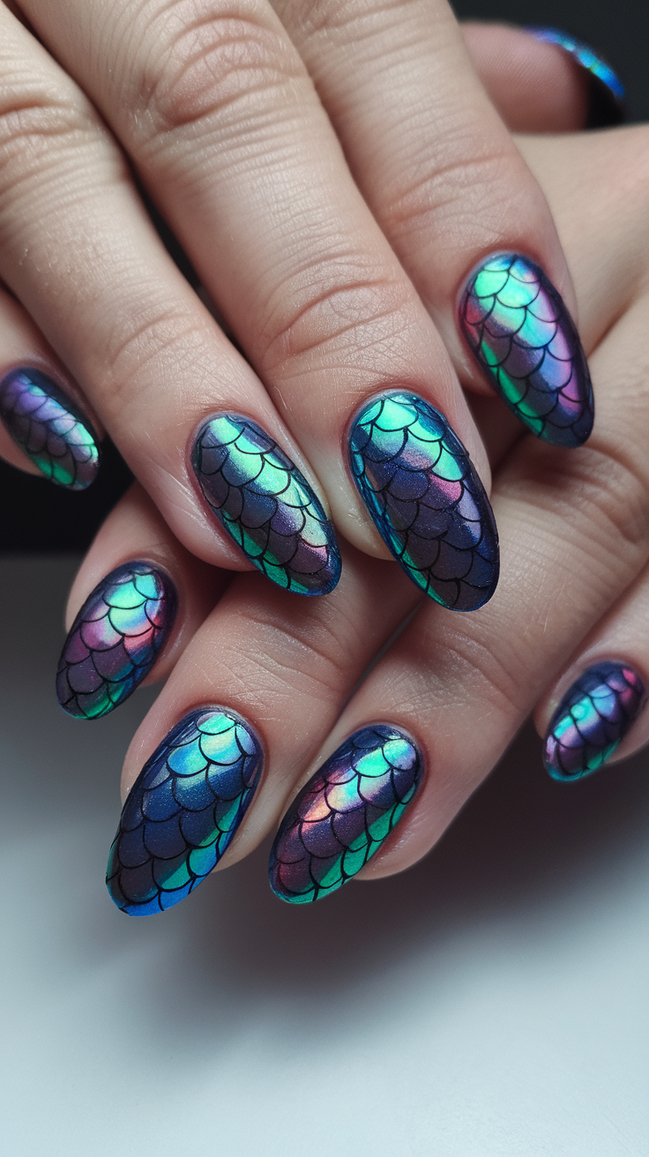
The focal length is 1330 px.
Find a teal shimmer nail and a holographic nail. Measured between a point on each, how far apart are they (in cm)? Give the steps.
Teal shimmer nail: at (266, 503), depth ≈ 11.4 cm
Holographic nail: at (426, 499), depth ≈ 11.3 cm
Offset in the image plane ≈ 1.4 cm
Depth offset = 11.4 - 11.3 = 0.1 cm
Distance = √(offset in the image plane² + depth offset²) = √(1.4² + 0.1²) = 1.4 cm
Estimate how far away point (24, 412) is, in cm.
12.8
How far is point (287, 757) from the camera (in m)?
0.120
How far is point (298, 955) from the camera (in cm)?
12.3
